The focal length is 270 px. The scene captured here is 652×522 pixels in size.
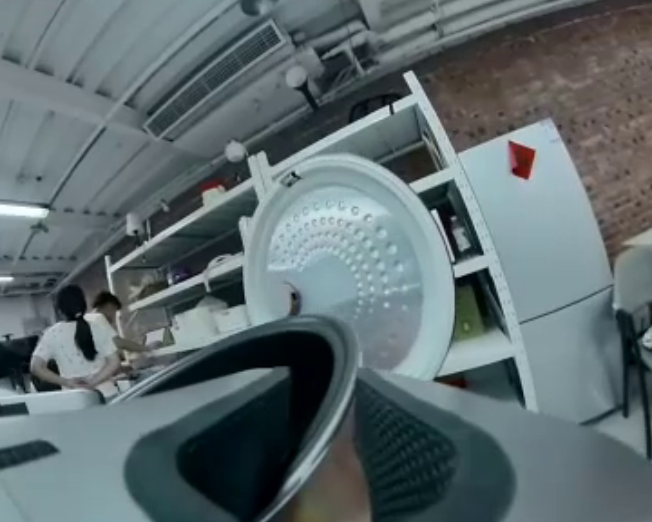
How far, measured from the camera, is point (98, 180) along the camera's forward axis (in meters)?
2.270

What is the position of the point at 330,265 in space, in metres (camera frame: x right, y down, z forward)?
(0.005, 0.005, 0.283)

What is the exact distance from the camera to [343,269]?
27.3cm

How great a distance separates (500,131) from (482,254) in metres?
1.011

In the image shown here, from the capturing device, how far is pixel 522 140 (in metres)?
1.005

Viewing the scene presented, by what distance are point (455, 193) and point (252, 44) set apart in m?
1.452

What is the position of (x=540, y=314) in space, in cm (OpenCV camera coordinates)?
(93.9, 24.9, 101.9)

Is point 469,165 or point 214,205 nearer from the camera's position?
point 469,165

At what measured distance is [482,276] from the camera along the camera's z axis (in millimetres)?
1490

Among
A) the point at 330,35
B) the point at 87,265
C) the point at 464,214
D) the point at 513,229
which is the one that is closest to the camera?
the point at 513,229

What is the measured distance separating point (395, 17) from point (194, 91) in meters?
1.572

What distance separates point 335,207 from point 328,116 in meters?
2.003

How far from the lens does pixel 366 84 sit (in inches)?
71.80

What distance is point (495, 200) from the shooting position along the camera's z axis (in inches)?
42.50

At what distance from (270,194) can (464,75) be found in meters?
2.037

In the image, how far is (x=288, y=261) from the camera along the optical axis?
0.322m

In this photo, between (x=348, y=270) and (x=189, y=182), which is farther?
(x=189, y=182)

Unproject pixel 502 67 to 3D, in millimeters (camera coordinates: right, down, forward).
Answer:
(1249, -1326, 1446)

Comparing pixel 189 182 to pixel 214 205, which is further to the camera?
pixel 189 182

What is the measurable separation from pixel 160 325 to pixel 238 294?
1128mm

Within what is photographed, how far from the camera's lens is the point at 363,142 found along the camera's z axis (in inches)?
55.94

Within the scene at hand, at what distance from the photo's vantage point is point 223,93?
1606 millimetres

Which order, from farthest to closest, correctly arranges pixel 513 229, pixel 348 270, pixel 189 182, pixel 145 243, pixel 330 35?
pixel 189 182, pixel 145 243, pixel 330 35, pixel 513 229, pixel 348 270
